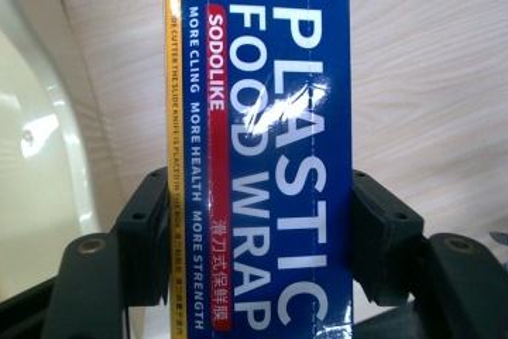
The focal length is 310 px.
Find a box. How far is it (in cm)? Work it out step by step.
Pixel: (258, 72)
Edge pixels: (169, 169), (350, 167)
Size in pixels = √((350 − 169)² + (169 − 167)²) = 181 px
Actual size ≈ 5.1 cm
Depth = focal length × actual size ÷ size in pixels = 310 × 5.1 ÷ 181 = 8.7 cm
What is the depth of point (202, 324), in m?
0.083
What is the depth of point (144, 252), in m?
0.071
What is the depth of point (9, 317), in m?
0.061
